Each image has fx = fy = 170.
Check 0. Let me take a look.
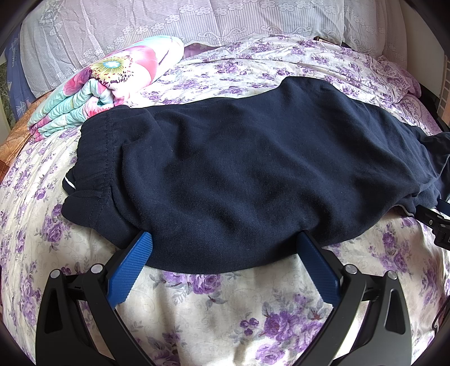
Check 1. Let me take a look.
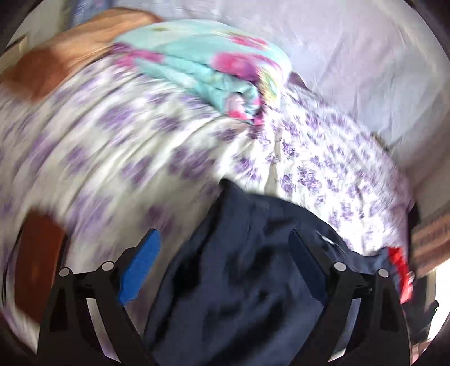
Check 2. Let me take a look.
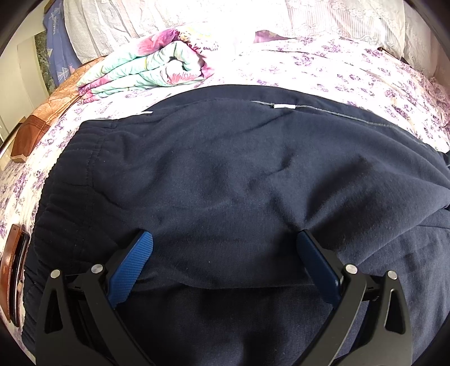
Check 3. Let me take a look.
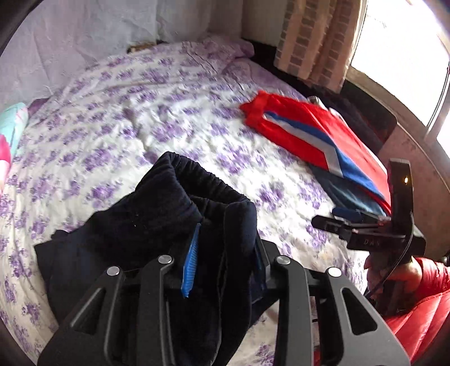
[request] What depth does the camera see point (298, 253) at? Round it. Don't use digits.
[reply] Twenty centimetres
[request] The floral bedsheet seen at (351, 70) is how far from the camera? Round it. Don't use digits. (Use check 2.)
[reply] Thirty centimetres
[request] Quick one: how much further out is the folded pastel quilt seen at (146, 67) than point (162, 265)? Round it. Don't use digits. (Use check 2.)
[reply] Sixteen centimetres
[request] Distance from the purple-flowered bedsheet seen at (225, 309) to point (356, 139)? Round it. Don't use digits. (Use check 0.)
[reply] Twenty centimetres
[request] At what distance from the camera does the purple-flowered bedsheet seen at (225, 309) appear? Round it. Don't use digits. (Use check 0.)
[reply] Eight centimetres
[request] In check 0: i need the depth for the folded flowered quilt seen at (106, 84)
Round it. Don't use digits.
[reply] Twenty-one centimetres
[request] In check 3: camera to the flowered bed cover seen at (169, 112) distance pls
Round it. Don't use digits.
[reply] Thirty-six centimetres
